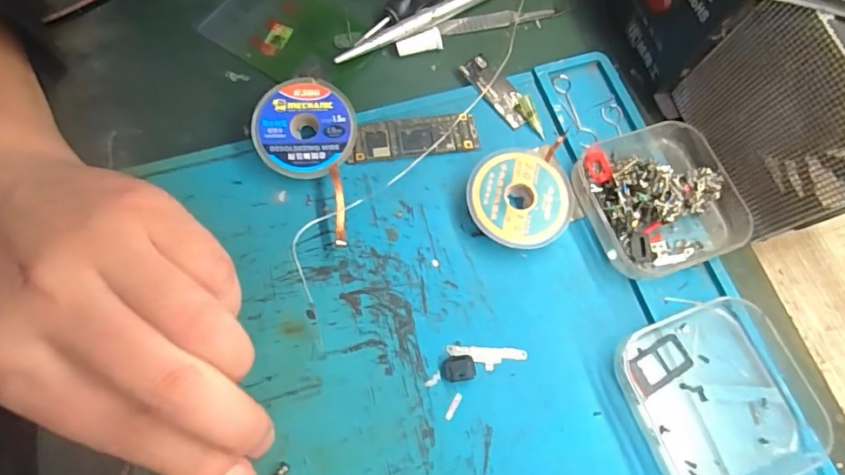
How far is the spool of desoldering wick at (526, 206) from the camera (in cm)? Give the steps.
Edges: (466, 199), (573, 199)
Physical span ≈ 4.8 cm
Apparent span = 573 − 466 = 107 px
Focal length ≈ 520 px
Depth = focal length × physical span / apparent span = 520 × 4.8 / 107 = 23.3 cm
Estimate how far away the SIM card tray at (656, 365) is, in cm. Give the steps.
Edges: (632, 379), (683, 345)
Physical span ≈ 2.4 cm
Apparent span = √((683 − 632)² + (379 − 345)²) = 61 px
Depth = focal length × physical span / apparent span = 520 × 2.4 / 61 = 20.5 cm
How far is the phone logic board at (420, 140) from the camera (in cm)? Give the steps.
Edges: (354, 143), (476, 131)
Physical span ≈ 5.8 cm
Apparent span = √((476 − 354)² + (143 − 131)²) = 123 px
Depth = focal length × physical span / apparent span = 520 × 5.8 / 123 = 24.5 cm
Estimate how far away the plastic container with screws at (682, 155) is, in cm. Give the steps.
Edges: (625, 133), (692, 266)
Physical span ≈ 6.6 cm
Apparent span = √((692 − 625)² + (266 − 133)²) = 149 px
Depth = focal length × physical span / apparent span = 520 × 6.6 / 149 = 23.0 cm
